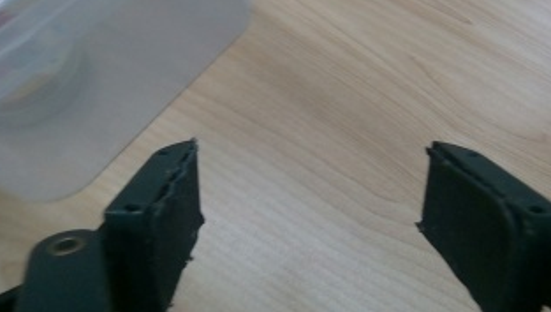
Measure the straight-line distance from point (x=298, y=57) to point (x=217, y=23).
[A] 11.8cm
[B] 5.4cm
[B]
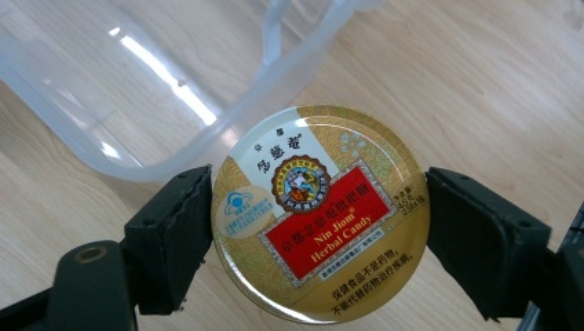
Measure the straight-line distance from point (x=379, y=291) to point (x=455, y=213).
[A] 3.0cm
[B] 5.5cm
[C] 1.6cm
[A]
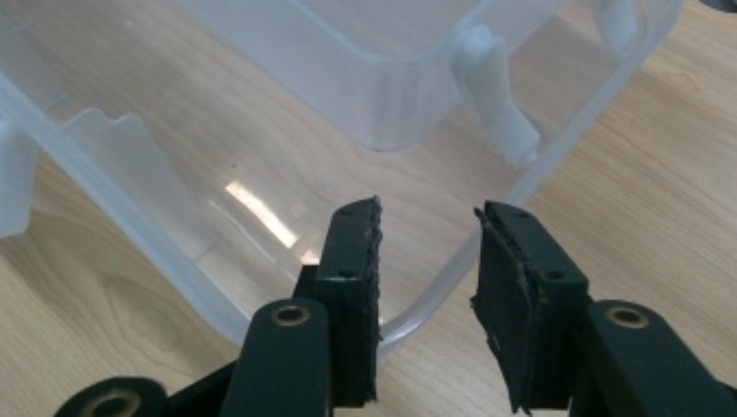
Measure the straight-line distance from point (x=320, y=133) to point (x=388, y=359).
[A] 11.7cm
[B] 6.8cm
[A]
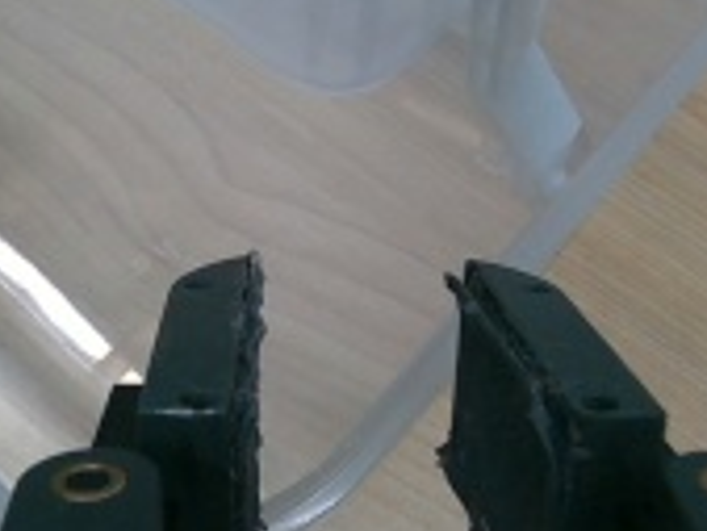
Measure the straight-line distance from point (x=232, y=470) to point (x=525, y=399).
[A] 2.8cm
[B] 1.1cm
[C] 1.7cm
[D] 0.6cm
[A]
